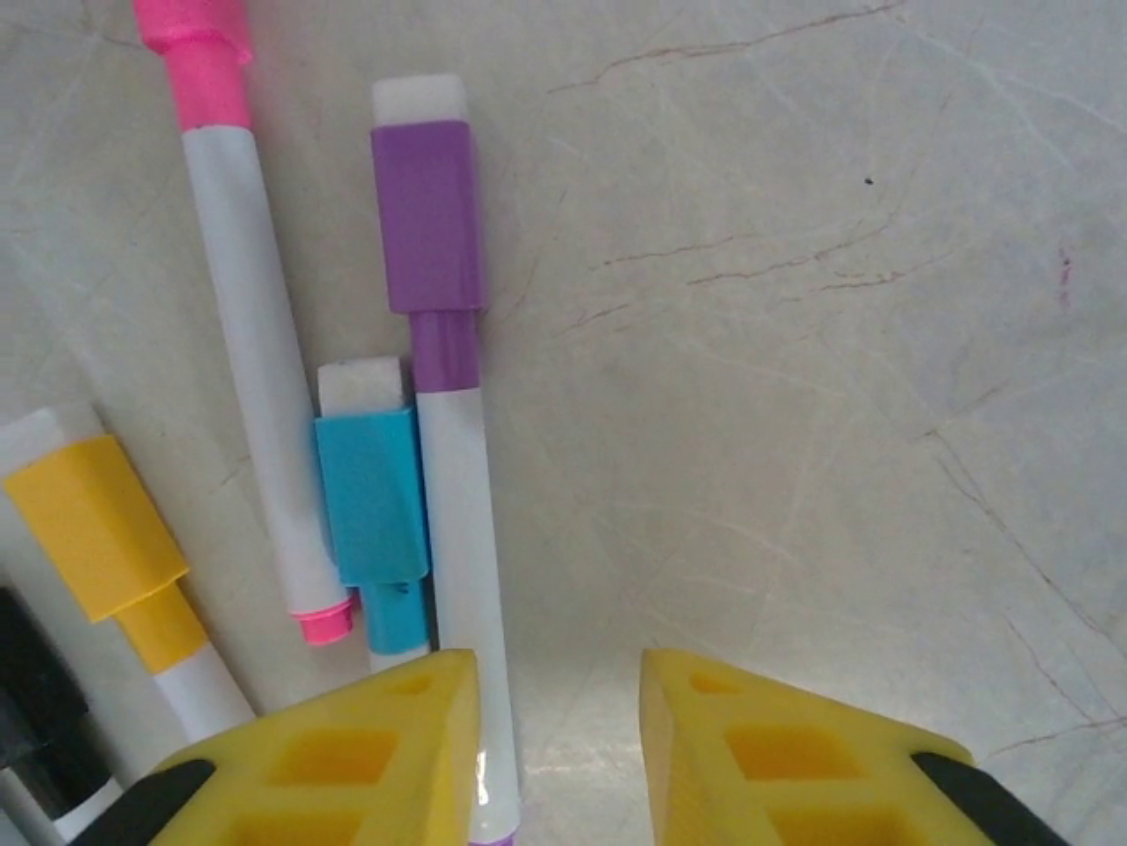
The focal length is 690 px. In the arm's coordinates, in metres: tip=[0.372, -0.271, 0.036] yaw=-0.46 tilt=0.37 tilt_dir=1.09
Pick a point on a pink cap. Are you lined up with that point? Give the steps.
Pink cap: pixel (323, 626)
Going straight down, the gripper lands at: (557, 644)
Error right in the picture ≈ -0.034 m
Error up in the picture ≈ 0.005 m
Picture right, in the arm's axes = (cos(yaw), sin(yaw)) = (cos(-0.46), sin(-0.46)) = (0.896, -0.444)
Picture up, in the arm's axes = (-sin(yaw), cos(yaw)) = (0.444, 0.896)
Move = error right * picture right + error up * picture up = -0.034 * (0.896, -0.444) + 0.005 * (0.444, 0.896) = (-0.028, 0.020) m
Target = tip + move = (0.372, -0.271) + (-0.028, 0.020) = (0.344, -0.251) m
Length of the move = sqrt((-0.028)^2 + 0.020^2) = 0.034 m
Lined up (within 0.02 m)? 0.034 >= 0.02, so no
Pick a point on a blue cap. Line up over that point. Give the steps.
Blue cap: pixel (370, 450)
Going straight down, the gripper lands at: (557, 644)
Error right in the picture ≈ -0.025 m
Error up in the picture ≈ 0.031 m
Picture right, in the arm's axes = (cos(yaw), sin(yaw)) = (cos(-0.46), sin(-0.46)) = (0.896, -0.444)
Picture up, in the arm's axes = (-sin(yaw), cos(yaw)) = (0.444, 0.896)
Move = error right * picture right + error up * picture up = -0.025 * (0.896, -0.444) + 0.031 * (0.444, 0.896) = (-0.009, 0.039) m
Target = tip + move = (0.372, -0.271) + (-0.009, 0.039) = (0.363, -0.232) m
Length of the move = sqrt((-0.009)^2 + 0.039^2) = 0.040 m
Lined up before moving (within 0.02 m)? 0.040 >= 0.02, so no
